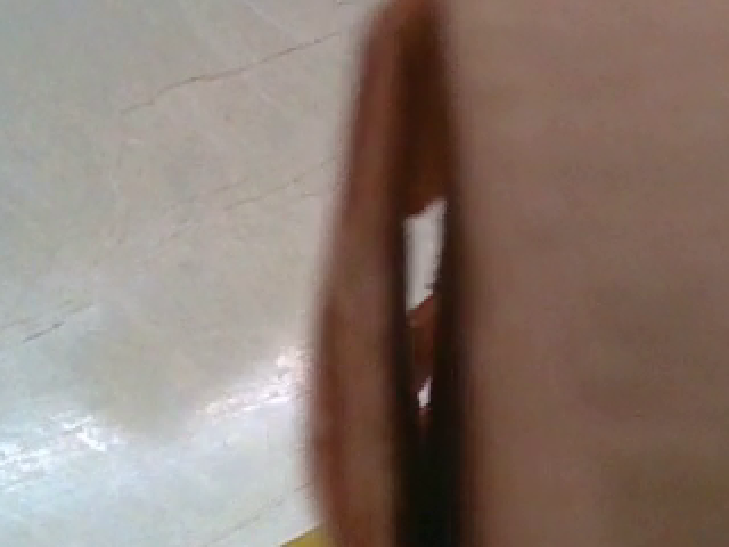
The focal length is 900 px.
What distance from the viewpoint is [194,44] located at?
200 mm

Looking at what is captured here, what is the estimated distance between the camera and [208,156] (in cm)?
21.1

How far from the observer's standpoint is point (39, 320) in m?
0.209

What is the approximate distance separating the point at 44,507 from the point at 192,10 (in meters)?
0.125

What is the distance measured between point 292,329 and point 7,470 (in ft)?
0.246

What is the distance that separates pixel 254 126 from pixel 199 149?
0.046ft

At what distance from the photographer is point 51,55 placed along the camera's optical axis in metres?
0.188

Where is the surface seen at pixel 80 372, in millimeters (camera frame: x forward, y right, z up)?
(219, -67, -23)

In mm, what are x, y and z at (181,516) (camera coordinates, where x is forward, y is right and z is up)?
(247, -48, -64)

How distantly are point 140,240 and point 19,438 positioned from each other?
0.055 meters

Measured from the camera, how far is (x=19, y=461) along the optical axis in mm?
221

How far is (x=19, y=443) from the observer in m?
0.219

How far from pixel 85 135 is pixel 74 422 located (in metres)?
0.071

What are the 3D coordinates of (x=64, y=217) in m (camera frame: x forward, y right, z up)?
(0.203, -0.066, 0.013)

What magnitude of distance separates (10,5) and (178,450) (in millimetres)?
116

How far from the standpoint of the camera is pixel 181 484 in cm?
24.3

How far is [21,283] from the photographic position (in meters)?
0.204

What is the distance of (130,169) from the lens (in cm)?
20.5
